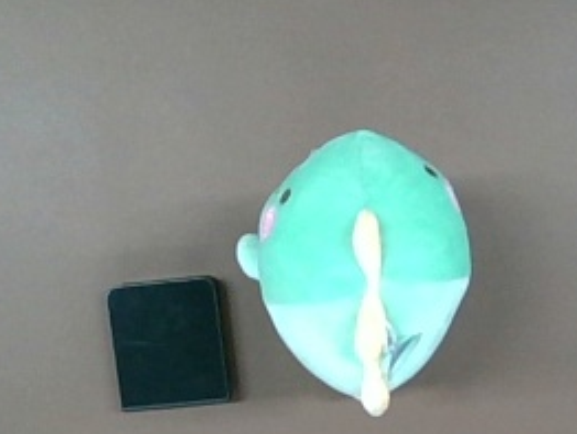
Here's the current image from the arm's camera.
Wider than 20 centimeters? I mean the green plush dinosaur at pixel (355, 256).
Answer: No.
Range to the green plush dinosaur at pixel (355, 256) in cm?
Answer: 37.6
